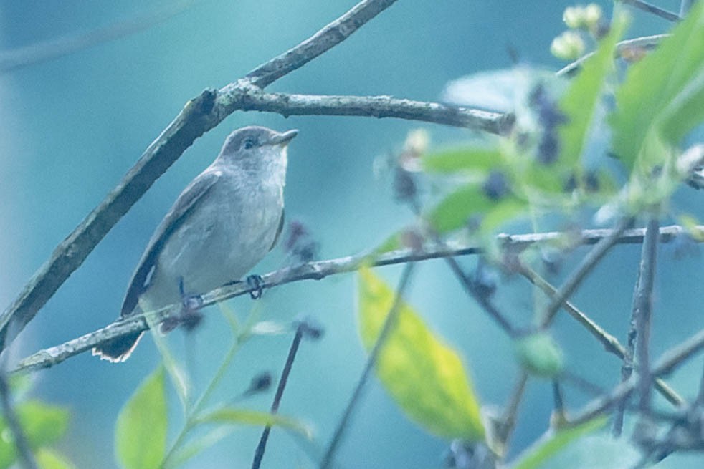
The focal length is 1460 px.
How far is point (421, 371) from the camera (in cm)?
28.8
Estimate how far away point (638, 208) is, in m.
0.287
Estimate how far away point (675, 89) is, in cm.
28.1
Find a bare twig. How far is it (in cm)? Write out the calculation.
Pixel: (361, 109)
Opposite edges: (219, 96), (512, 119)
Apparent span = sqrt((512 - 219)^2 + (119 - 96)^2) = 294 px
Actual span: about 11.3 cm
Distance = focal length * actual span / apparent span = 1460 * 11.3 / 294 = 56.1 cm
